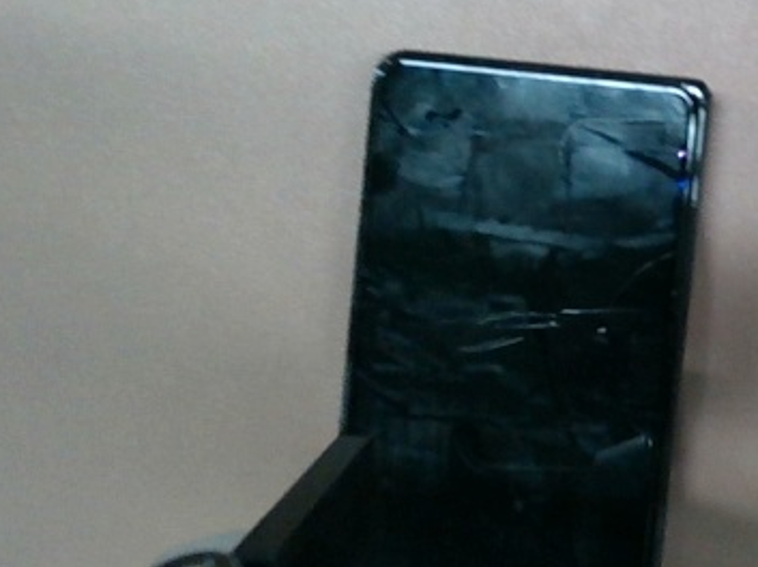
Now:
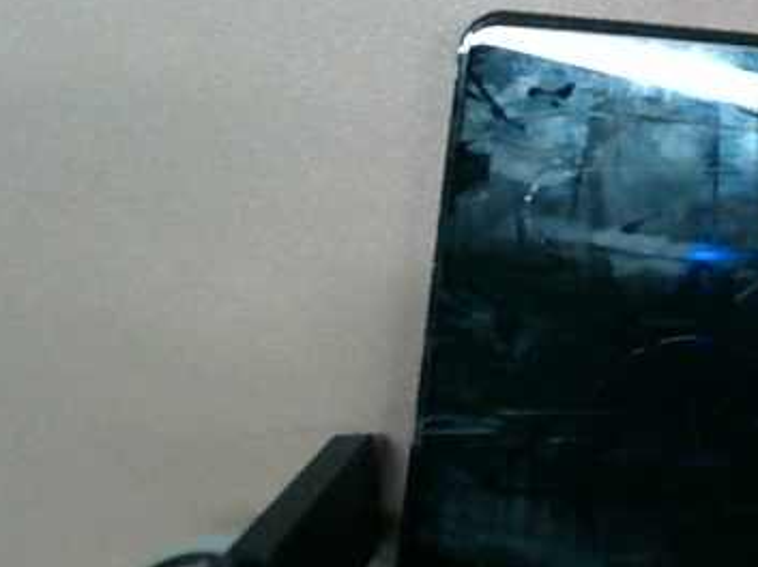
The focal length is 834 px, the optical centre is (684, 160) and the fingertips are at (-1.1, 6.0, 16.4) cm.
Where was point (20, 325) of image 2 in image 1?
[31, 295]
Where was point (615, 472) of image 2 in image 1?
[494, 407]
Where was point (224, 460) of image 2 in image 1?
[200, 400]
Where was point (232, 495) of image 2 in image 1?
[207, 427]
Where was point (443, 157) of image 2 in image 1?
[362, 162]
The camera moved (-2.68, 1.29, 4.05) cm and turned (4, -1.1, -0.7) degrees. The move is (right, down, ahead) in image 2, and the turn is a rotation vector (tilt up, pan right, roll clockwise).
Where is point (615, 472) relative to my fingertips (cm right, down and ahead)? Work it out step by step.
Match in image 1: (494, 407)
Lens distortion: small
Without the rotation = (494, 407) rotated by (-4, 1.1, 0.7) degrees = (503, 468)
Parallax in x = 503 - 615 = -112 px
Pixels from centre = 503 - 684 = -181 px
Depth = (focal length * move right - pixels from centre * move ahead) / parallax = (834 * (-2.68) - (-181) * 4.05) / (-112) = (-2235.12 - (-733.05)) / (-112) = -1502.07 / (-112) = 13.4 cm
Right of the camera = (x - centre x) * depth / focal length = (615 - 684) * 13.4 / 834 = -1.1 cm
Down from the camera = (y - centre y) * depth / focal length = (472 - 160) * 13.4 / 834 = 5.0 cm
Offset = (right, down, depth) - fingertips = (-1.1, 5.0, 13.4) - (-1.1, 6.0, 16.4) = (0.0, -1.0, -3.0) cm
Between the fingers? maybe
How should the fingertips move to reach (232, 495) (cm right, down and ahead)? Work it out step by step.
Match in image 1: (207, 427)
Lens distortion: small, but there's too little parallax to triangulate reliably
Depth: about 14.9 cm
Right of the camera: about -8.2 cm
Down from the camera: about 6.1 cm
Offset = (right, down, depth) - fingertips = (-8.2, 6.1, 14.9) - (-1.1, 6.0, 16.4) = (-7.1, 0.1, -1.5) cm
Between the fingers? no
